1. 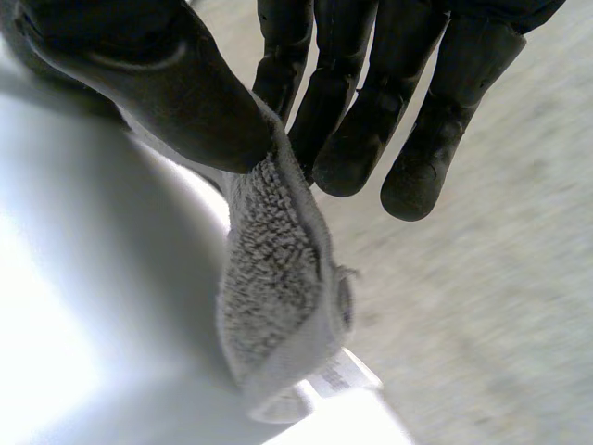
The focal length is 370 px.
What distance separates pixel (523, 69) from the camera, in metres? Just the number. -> 0.519
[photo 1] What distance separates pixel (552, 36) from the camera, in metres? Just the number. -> 0.506
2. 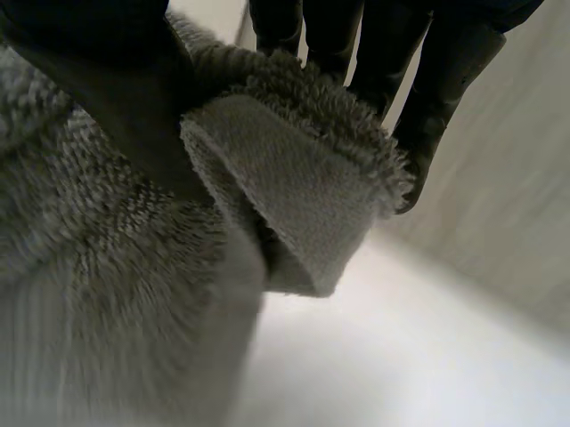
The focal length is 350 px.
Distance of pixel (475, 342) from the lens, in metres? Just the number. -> 0.396
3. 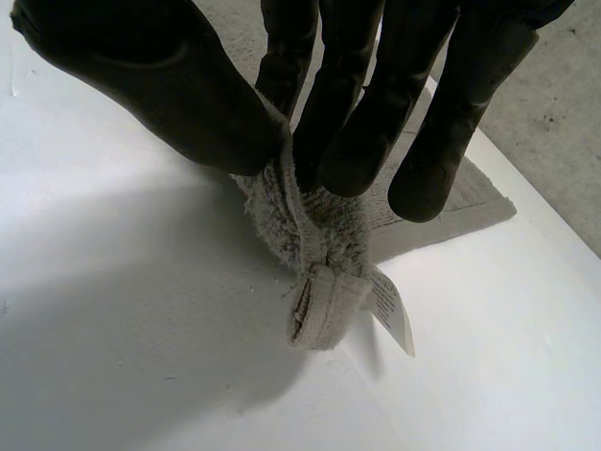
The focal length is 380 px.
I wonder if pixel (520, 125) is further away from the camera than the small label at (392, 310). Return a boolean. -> true
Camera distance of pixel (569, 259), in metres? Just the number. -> 0.434
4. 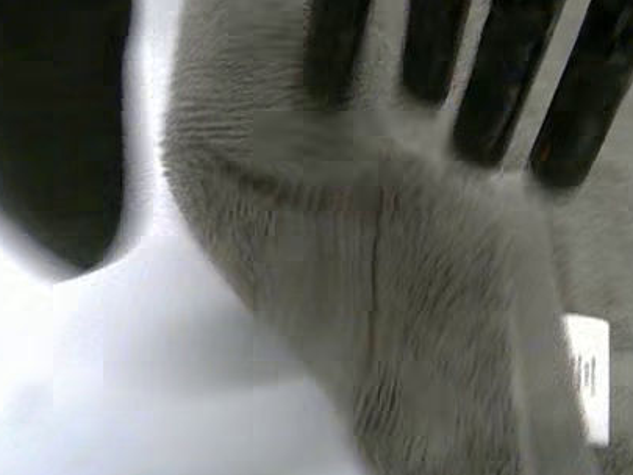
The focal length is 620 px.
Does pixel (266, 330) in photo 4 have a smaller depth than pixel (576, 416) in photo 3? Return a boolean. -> true
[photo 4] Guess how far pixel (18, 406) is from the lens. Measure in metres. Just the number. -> 0.169
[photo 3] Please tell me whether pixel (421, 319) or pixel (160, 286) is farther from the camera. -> pixel (421, 319)
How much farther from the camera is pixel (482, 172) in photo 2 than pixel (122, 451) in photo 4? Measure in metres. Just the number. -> 0.357
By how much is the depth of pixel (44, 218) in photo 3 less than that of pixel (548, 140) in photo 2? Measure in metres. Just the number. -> 0.356
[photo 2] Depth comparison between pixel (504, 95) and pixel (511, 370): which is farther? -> pixel (504, 95)
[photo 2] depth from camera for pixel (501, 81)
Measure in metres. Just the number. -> 0.504
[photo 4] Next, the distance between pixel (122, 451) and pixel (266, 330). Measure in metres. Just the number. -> 0.052
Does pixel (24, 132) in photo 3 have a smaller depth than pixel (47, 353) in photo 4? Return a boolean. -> true
